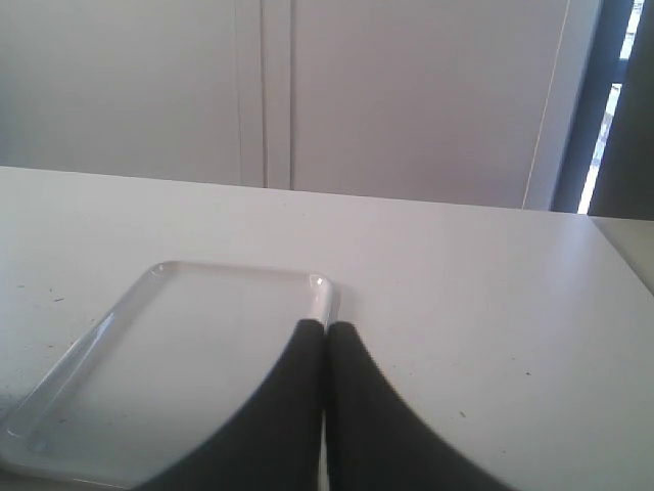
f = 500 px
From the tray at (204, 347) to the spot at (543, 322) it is 31 cm.
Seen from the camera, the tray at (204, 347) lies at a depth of 43 cm.
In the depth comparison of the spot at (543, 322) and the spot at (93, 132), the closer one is the spot at (543, 322).
